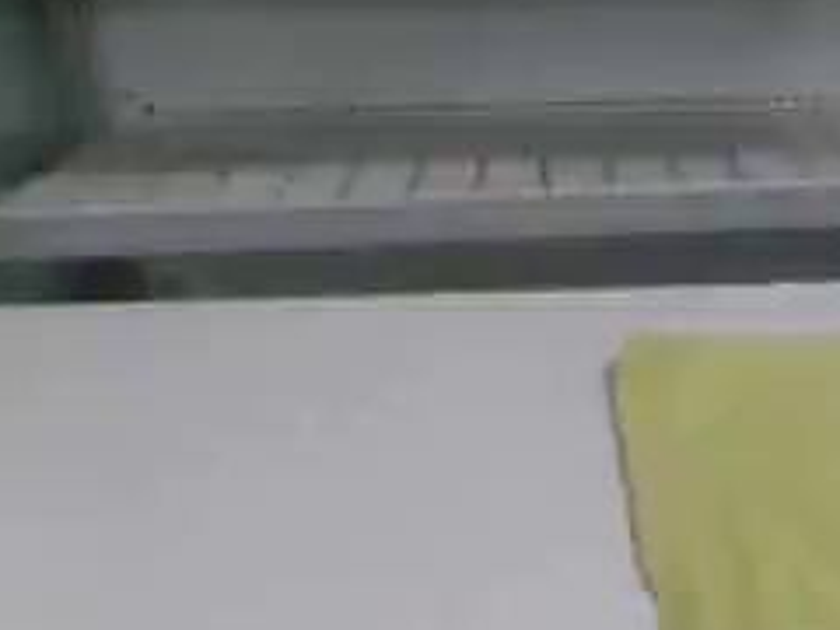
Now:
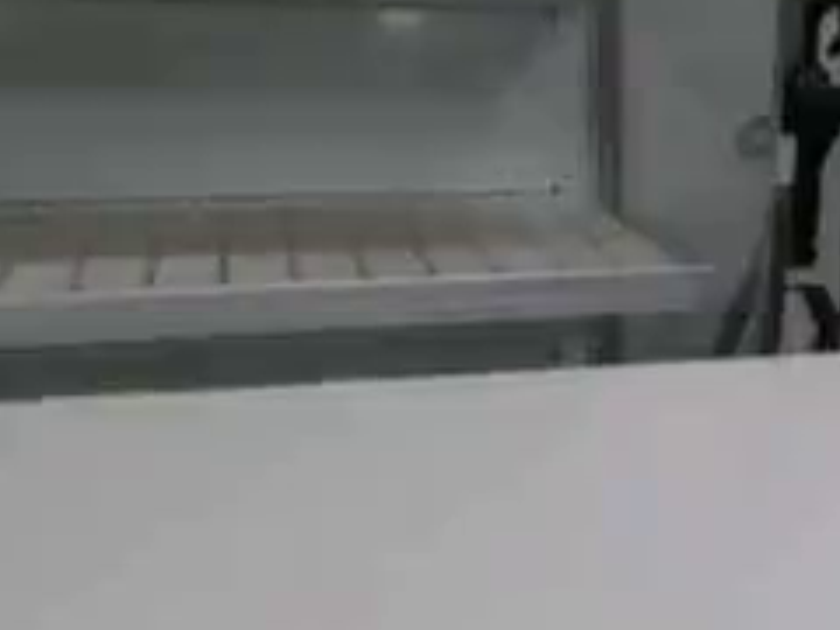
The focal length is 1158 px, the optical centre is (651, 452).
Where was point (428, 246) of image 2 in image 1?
[739, 153]
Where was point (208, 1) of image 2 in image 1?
out of view
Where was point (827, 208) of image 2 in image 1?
out of view
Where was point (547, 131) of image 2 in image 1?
out of view
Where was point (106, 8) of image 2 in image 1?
out of view
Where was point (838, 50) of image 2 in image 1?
out of view
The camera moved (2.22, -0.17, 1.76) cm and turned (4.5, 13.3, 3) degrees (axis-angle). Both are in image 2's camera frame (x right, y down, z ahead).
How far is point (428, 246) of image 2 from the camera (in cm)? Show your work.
In image 1: (739, 153)
Lens distortion: small
Without the rotation = (739, 153) rotated by (-4.5, -13.3, -3) degrees = (456, 249)
Shift in x = 456 − 428 = 28 px
Pixels from centre = 456 − 651 = -195 px
Depth = (focal length × move right − pixels from centre × move ahead) / shift = (1158 × 2.22 − (-195) × 1.76) / 28 = (2570.76 − (-343.2)) / 28 = 2913.96 / 28 = 104.1 cm
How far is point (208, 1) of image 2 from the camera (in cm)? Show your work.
In image 1: out of view, so can't triangulate
Depth by eye ≈ 115.0 cm
